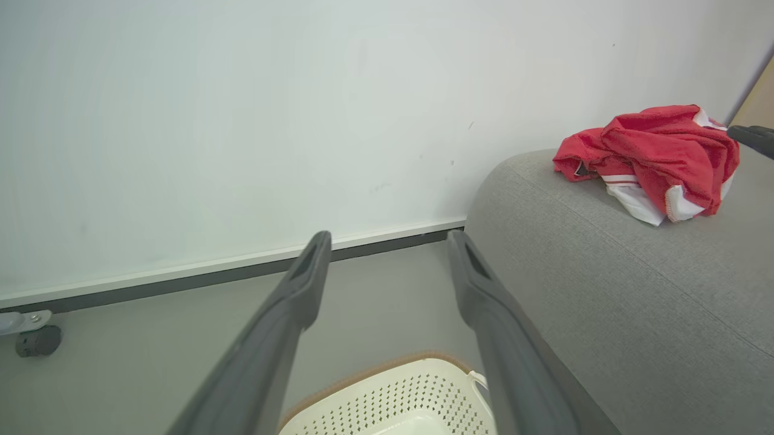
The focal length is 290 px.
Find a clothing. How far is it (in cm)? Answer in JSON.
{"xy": [652, 157], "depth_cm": 37.7}
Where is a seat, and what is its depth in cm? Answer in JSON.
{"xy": [605, 289], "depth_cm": 39.9}
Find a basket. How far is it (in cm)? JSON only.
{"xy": [392, 398], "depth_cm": 43.3}
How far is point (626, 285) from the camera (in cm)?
38.1
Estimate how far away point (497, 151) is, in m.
0.740
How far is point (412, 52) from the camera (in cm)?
52.8
